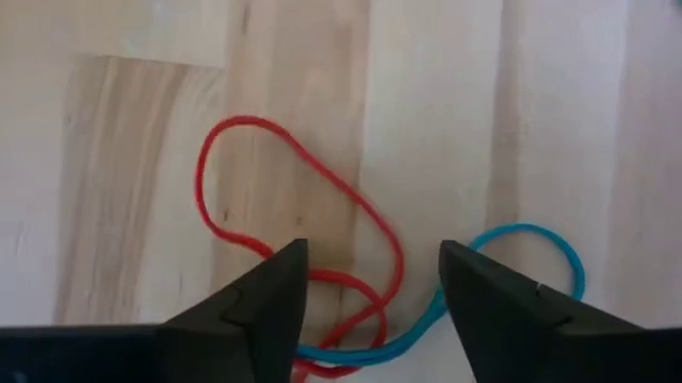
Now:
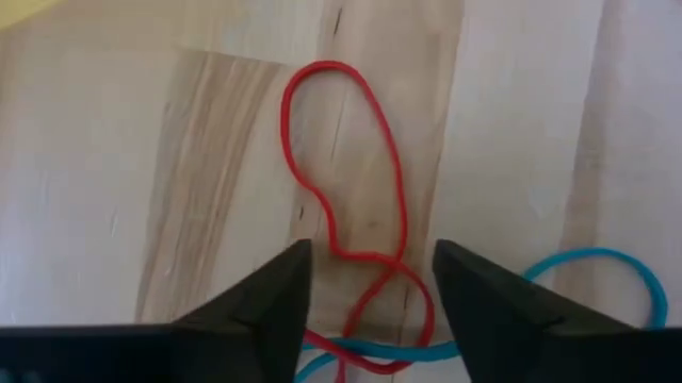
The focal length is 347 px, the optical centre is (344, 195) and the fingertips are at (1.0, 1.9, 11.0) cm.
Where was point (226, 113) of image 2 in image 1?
[135, 120]
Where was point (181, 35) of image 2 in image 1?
[76, 40]
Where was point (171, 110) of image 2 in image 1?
[73, 121]
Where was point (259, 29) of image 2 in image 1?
[163, 30]
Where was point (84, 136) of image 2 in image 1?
out of view
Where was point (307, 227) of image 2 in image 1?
[233, 228]
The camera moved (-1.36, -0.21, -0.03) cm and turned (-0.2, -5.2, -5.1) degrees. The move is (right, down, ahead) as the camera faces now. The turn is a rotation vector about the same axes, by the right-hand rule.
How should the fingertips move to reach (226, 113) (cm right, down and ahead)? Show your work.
Same point in image 1: (135, 120)
Lens distortion: small
Corrected for the turn = (135, 120) rotated by (0.2, 5.2, 5.1) degrees = (183, 106)
Shift in x = 183 - 226 = -43 px
Pixels from centre = 183 - 344 = -161 px
Depth = (focal length · move right - pixels from centre · move ahead) / shift = (347 · (-1.36) - (-161) · (-0.03)) / (-43) = (-471.92 - 4.83) / (-43) = -476.75 / (-43) = 11.1 cm
Right of the camera = (x - centre x) · depth / focal length = (226 - 344) · 11.1 / 347 = -3.8 cm
Down from the camera = (y - centre y) · depth / focal length = (113 - 195) · 11.1 / 347 = -2.6 cm
Offset = (right, down, depth) - fingertips = (-3.8, -2.6, 11.1) - (1.0, 1.9, 11.0) = (-4.8, -4.5, 0.1) cm
Is that point where the fingertips would close? no
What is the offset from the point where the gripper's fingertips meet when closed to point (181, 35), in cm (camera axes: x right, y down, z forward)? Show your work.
Same point in image 1: (76, 40)
Lens distortion: small
Corrected for the turn = (76, 40) rotated by (0.2, 5.2, 5.1) degrees = (136, 27)
Shift in x = 136 - 181 = -45 px
Pixels from centre = 136 - 344 = -208 px
Depth = (focal length · move right - pixels from centre · move ahead) / shift = (347 · (-1.36) - (-208) · (-0.03)) / (-45) = (-471.92 - 6.24) / (-45) = -478.16 / (-45) = 10.6 cm
Right of the camera = (x - centre x) · depth / focal length = (181 - 344) · 10.6 / 347 = -5.0 cm
Down from the camera = (y - centre y) · depth / focal length = (35 - 195) · 10.6 / 347 = -4.9 cm
Offset = (right, down, depth) - fingertips = (-5.0, -4.9, 10.6) - (1.0, 1.9, 11.0) = (-6.0, -6.8, -0.4) cm
Is that point where the fingertips would close? no
